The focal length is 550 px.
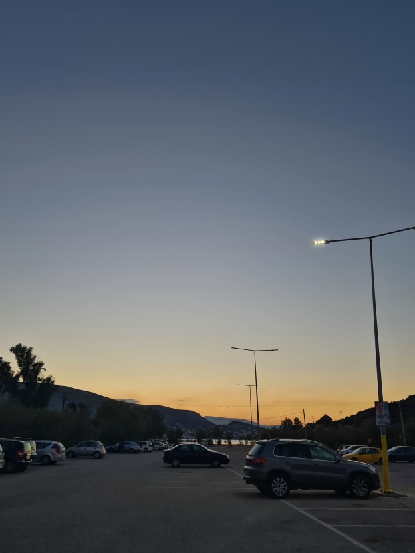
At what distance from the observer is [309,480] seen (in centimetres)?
1773

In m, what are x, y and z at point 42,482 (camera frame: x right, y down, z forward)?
(-6.82, 8.52, 22.73)

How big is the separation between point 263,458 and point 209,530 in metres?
6.75

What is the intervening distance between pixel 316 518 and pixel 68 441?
5864 centimetres

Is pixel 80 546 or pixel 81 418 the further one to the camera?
pixel 81 418

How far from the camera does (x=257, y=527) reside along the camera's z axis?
12007 millimetres

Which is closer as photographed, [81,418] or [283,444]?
[283,444]

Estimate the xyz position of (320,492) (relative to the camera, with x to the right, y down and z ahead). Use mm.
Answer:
(4213, 8012, 20354)

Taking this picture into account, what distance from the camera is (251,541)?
10427mm

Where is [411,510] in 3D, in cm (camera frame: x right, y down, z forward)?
(573, 657, 1540)

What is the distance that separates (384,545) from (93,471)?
2260 centimetres

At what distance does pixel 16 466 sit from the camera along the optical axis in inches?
1108

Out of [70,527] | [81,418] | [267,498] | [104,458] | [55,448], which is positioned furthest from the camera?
[81,418]

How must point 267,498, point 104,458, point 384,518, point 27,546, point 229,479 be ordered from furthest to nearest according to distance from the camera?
point 104,458 > point 229,479 > point 267,498 > point 384,518 > point 27,546

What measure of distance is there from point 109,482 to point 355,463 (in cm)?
1027

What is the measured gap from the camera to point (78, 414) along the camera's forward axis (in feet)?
244

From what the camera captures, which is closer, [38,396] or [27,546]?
[27,546]

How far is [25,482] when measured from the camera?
22.4 m

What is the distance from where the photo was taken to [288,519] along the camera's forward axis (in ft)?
43.5

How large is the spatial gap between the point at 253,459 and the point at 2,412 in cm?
4354

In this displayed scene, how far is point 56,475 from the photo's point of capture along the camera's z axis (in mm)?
26828

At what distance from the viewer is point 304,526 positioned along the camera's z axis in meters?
12.2

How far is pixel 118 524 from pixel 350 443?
61.0 m
